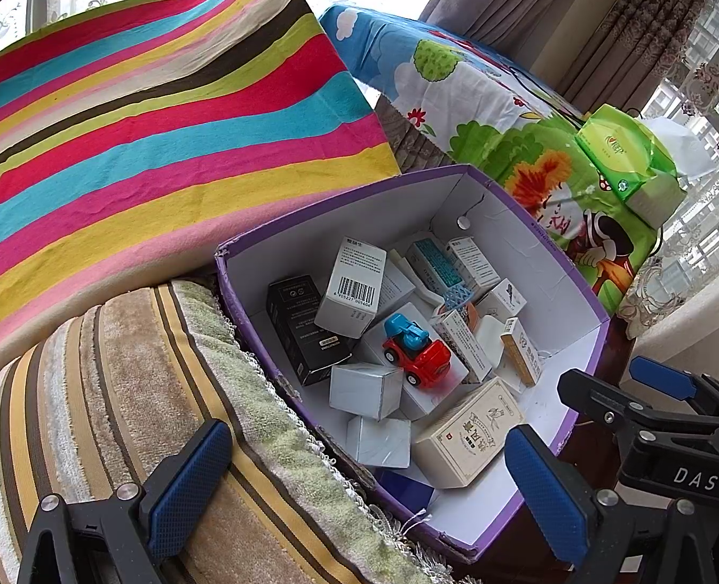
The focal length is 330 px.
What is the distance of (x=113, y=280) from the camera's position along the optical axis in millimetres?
159

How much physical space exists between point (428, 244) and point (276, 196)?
195 mm

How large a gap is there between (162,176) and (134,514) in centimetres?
25.1

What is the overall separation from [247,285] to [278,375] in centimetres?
11.2

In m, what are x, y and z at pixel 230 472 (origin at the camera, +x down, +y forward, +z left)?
(0.054, 0.085, 0.041)

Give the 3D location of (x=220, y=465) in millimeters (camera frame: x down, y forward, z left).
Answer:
(51, 82, 42)

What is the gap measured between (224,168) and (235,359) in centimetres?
18.0

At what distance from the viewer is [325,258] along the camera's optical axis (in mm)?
299

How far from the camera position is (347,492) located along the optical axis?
0.106m

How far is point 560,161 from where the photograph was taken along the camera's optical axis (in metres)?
0.314

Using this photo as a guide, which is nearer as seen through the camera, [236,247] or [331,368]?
[236,247]

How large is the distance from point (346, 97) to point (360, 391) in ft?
0.990

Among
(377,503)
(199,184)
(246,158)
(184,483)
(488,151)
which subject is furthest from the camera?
(488,151)

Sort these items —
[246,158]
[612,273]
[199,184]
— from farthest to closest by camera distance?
[612,273]
[246,158]
[199,184]

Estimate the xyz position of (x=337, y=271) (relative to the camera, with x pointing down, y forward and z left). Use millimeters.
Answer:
(-15, 247, 16)

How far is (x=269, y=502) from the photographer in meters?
0.082

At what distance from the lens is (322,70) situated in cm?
31.4

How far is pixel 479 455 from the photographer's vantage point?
225 millimetres

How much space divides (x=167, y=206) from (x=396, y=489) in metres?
0.276

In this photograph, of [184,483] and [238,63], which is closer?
[184,483]

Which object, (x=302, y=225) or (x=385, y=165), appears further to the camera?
(x=385, y=165)

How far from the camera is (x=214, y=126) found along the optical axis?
279 millimetres

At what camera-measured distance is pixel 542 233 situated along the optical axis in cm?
32.1
